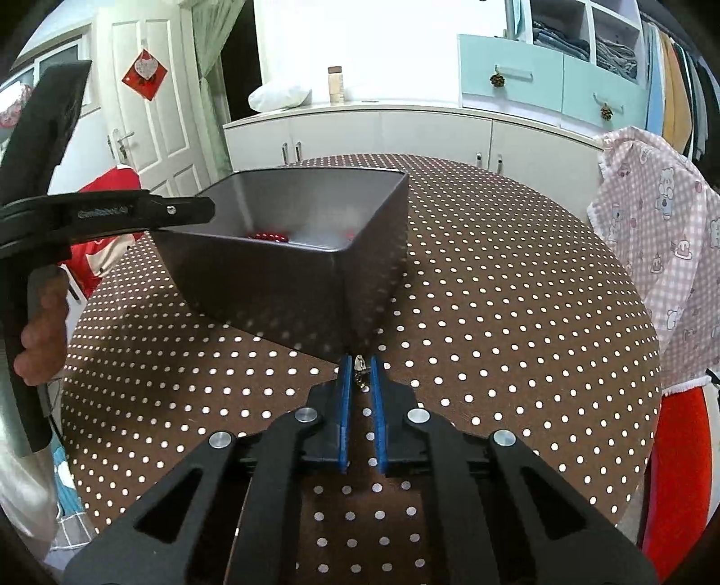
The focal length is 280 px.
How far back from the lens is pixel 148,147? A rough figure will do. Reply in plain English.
That's 1227 millimeters.

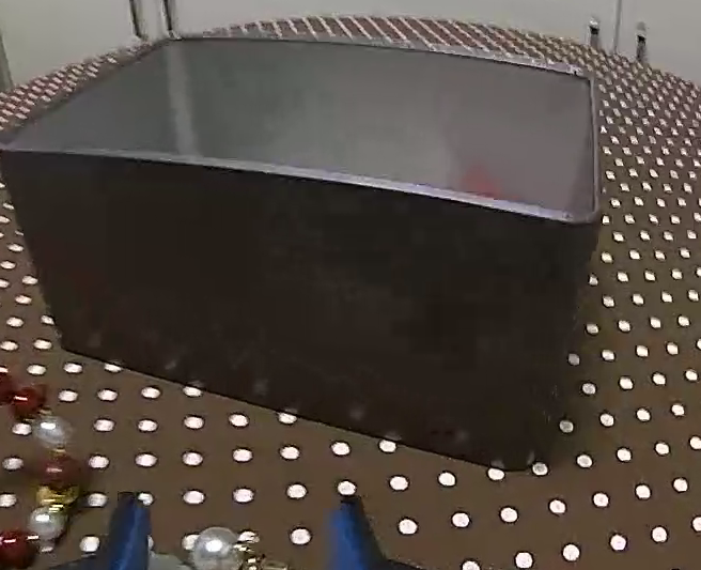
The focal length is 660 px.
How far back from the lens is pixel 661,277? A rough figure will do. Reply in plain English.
That's 213 millimeters.

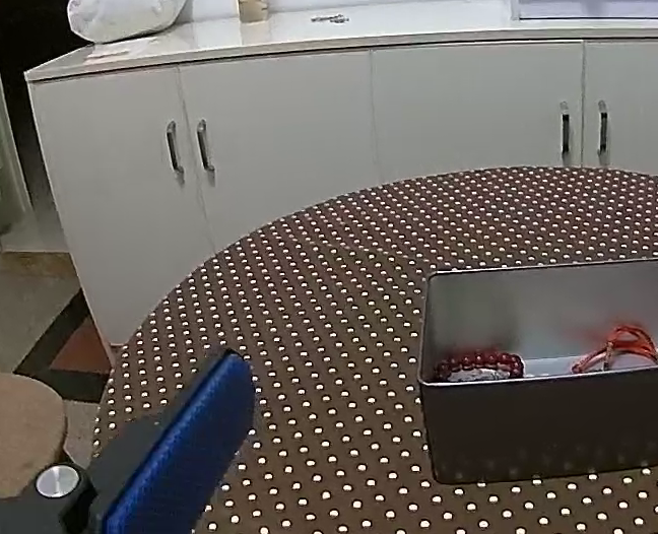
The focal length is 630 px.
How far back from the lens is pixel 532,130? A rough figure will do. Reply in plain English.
That's 1052 millimeters.

